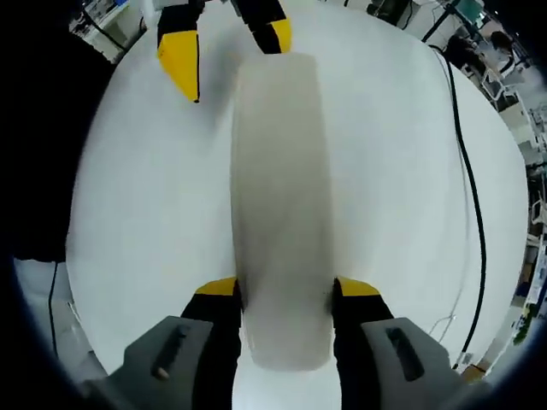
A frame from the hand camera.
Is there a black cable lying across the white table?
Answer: Yes, a black cable runs along the right side of the table.
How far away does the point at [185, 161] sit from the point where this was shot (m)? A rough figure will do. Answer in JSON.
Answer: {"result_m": 0.13}
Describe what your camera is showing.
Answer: A gripper with yellow-tipped fingers holds a long, pale, rounded object over a white table, with other yellow-tipped fingers at its far end, a black cable on the right and a cluttered room in the background.
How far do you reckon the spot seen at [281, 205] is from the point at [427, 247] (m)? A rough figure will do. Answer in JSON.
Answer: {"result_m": 0.14}
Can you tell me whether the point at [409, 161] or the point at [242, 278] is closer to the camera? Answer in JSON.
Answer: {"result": "point at [242, 278]"}
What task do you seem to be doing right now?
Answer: I seem to be gripping a long, pale object over a white table, with another gripper near its far end.
